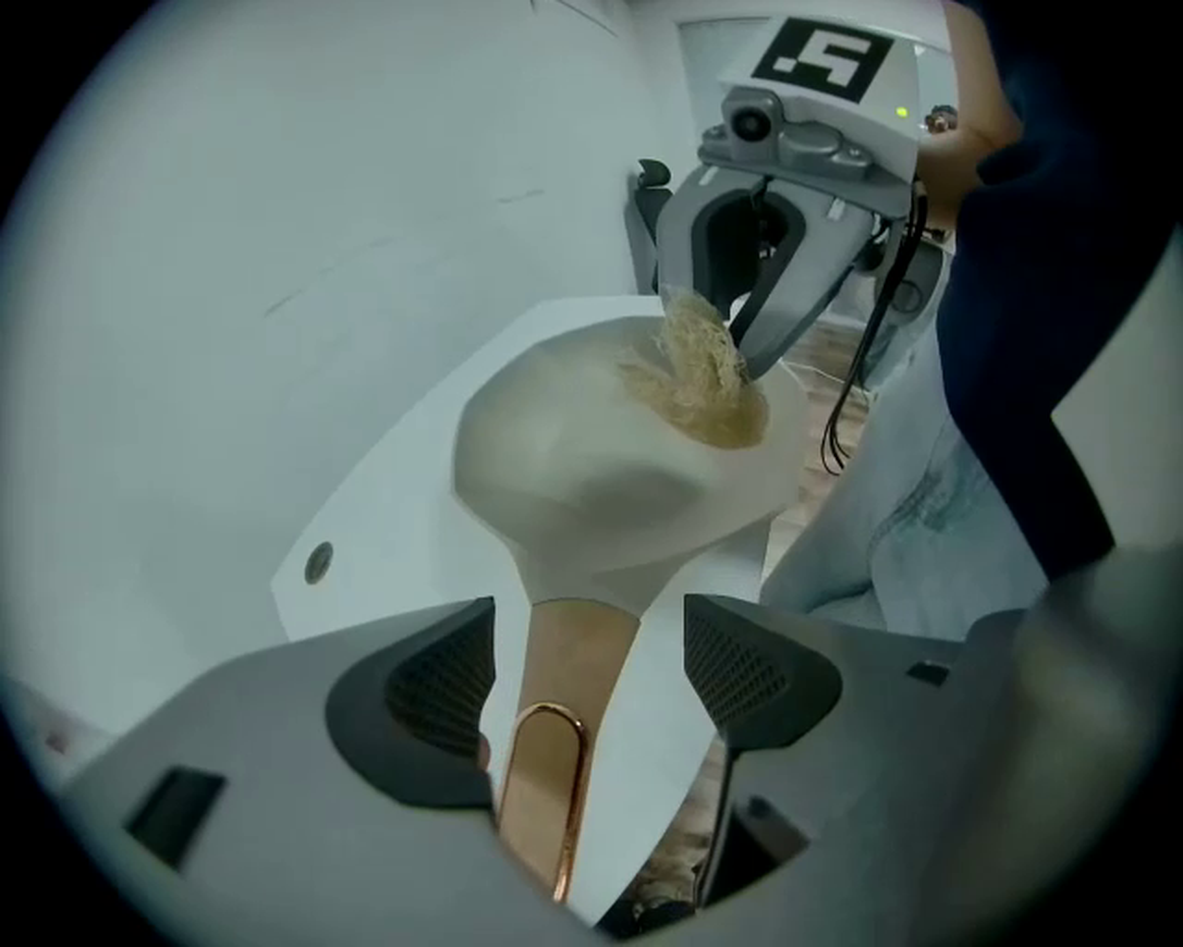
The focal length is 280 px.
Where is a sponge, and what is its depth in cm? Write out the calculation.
Pixel: (705, 393)
Edge pixels: (672, 425), (733, 341)
Size in pixels = √((733 − 672)² + (425 − 341)²) = 104 px
Physical size ≈ 3.5 cm
Depth = focal length × physical size / size in pixels = 280 × 3.5 / 104 = 9.4 cm
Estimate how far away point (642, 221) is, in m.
1.624
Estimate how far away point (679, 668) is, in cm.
18.8
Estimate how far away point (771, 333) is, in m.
0.085
